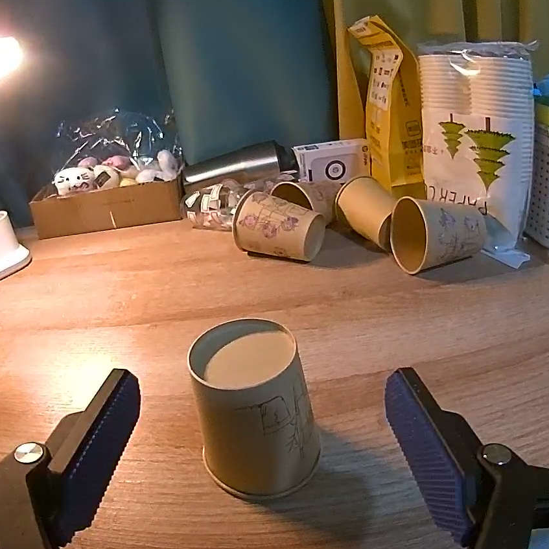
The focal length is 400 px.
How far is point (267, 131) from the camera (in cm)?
62.0
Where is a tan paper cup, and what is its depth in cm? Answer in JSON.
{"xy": [259, 430], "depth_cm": 17.8}
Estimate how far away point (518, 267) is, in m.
0.359
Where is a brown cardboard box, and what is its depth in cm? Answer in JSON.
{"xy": [155, 202], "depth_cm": 58.4}
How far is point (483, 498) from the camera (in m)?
0.064
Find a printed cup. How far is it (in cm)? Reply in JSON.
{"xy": [269, 225], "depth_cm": 41.9}
